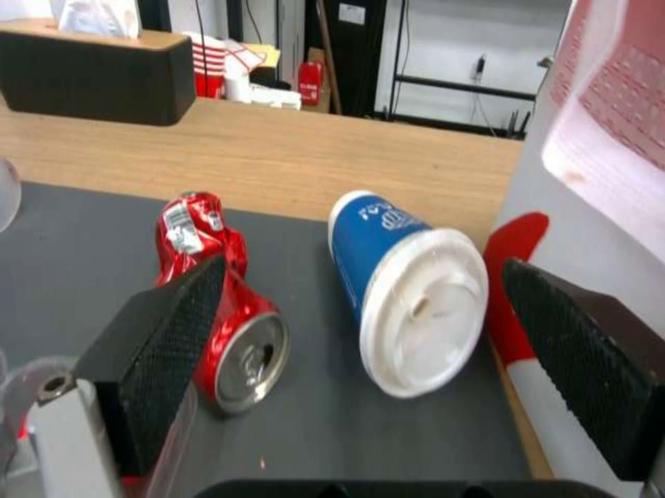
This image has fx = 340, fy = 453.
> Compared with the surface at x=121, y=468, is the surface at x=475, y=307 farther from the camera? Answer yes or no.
yes
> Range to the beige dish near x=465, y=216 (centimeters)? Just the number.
not in frame
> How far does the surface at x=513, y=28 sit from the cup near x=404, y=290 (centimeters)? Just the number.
268.6
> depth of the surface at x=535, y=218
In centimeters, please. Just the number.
21.1
